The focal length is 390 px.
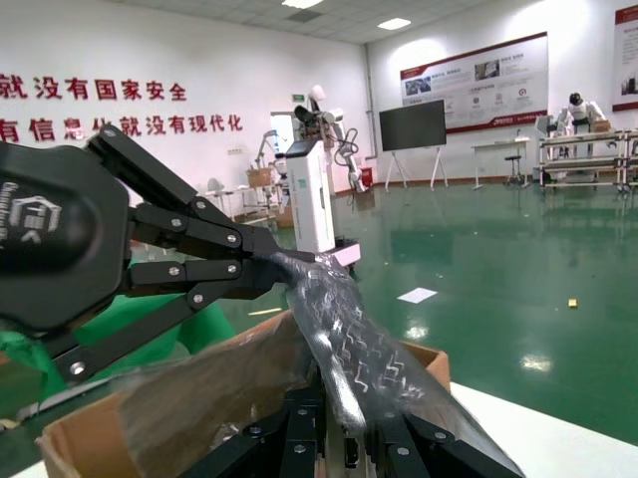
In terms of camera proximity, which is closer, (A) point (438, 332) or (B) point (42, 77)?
(A) point (438, 332)

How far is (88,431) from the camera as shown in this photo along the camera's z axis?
0.406 m

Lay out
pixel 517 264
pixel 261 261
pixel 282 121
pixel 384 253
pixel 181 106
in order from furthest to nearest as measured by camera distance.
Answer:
pixel 282 121
pixel 181 106
pixel 384 253
pixel 517 264
pixel 261 261

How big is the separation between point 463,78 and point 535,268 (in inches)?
173.28

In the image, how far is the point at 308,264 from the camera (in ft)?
0.584

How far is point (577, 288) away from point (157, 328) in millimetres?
2970

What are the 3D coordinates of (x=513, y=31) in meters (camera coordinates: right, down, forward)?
(2.872, -3.136, 5.757)

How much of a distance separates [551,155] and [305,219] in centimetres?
427.6

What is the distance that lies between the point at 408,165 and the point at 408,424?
7262mm

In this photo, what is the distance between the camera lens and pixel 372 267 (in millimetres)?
3524

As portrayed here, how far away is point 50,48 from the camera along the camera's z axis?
4451 millimetres

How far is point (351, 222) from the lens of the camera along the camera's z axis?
538.5cm

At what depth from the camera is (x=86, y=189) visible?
15.7cm

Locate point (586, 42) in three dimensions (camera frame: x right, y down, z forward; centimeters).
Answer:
(366.7, -275.6, 533.4)

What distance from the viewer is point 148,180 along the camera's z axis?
0.181 metres

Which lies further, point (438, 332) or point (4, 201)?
point (438, 332)

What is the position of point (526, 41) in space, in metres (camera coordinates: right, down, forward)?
(3.025, -2.949, 5.683)

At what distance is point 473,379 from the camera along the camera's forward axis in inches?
70.40

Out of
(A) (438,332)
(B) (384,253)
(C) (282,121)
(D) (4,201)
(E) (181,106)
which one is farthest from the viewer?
(C) (282,121)

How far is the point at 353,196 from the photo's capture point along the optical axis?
6.893m

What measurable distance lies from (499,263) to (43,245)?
11.211 ft

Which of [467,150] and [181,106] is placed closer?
[181,106]

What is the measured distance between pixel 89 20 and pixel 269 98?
8.439 ft
